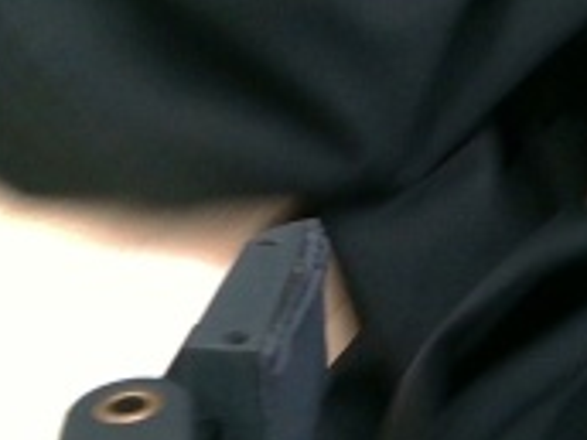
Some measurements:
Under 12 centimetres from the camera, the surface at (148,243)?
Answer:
No
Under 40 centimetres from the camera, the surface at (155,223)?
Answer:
Yes
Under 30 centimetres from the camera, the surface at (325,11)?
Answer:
Yes
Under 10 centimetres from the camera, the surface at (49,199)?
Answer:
No
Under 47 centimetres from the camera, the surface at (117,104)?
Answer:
Yes
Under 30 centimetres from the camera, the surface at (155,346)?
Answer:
Yes
